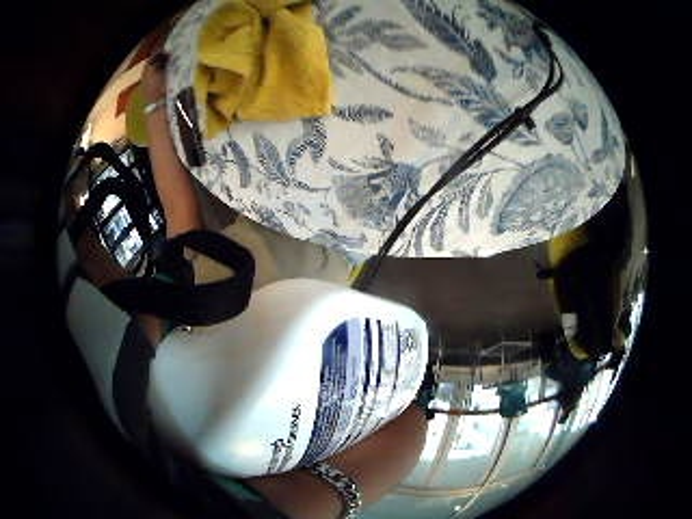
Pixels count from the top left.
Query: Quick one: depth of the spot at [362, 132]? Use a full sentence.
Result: The spot at [362, 132] lies at roughly 11.4 cm from the camera.
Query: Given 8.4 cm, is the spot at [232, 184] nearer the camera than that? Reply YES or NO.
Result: NO.
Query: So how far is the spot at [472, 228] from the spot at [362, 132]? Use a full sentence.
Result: Going straight from the spot at [472, 228] to the spot at [362, 132] covers 13.4 cm.
